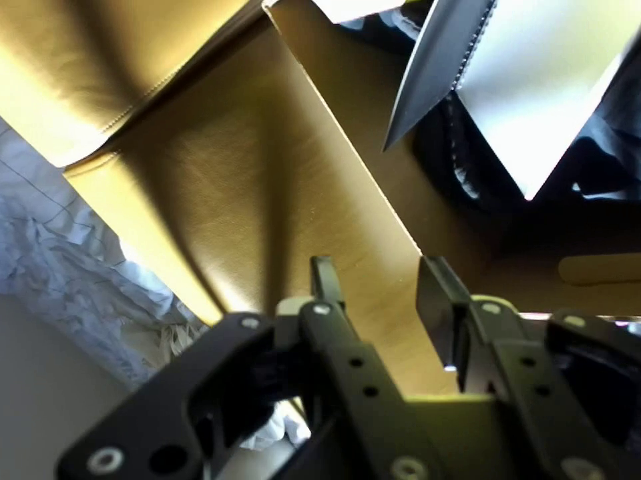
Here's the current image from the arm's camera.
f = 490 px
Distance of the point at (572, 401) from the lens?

approximately 0.091 metres

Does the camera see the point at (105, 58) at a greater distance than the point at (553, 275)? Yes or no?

no

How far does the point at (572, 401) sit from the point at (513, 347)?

approximately 0.018 metres

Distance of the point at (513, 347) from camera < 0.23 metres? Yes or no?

yes

